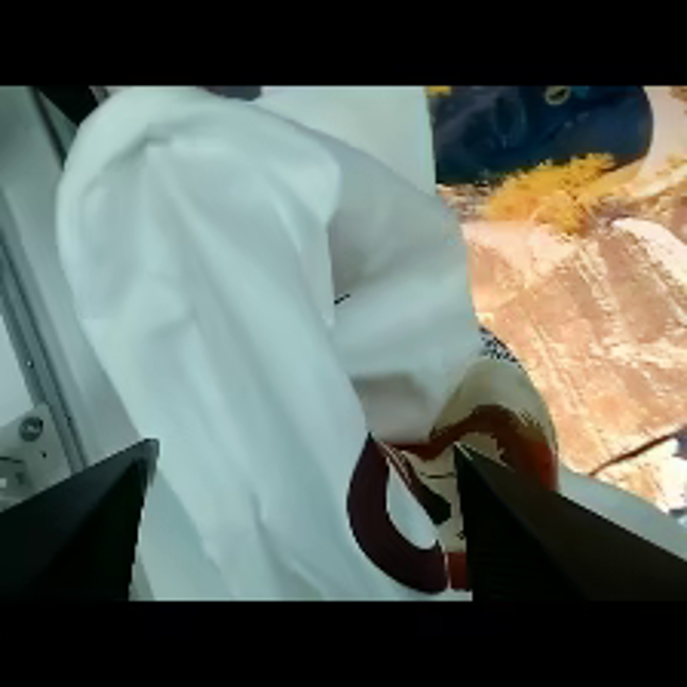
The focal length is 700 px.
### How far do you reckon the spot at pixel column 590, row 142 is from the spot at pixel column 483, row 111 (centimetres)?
8.2 centimetres

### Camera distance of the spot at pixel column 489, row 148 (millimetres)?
537 millimetres

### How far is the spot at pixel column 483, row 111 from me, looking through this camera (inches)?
21.3 inches

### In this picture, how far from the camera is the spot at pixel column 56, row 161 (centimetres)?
65.4 centimetres

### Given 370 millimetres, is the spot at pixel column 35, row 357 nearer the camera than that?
no

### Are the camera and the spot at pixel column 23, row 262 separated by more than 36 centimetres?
yes

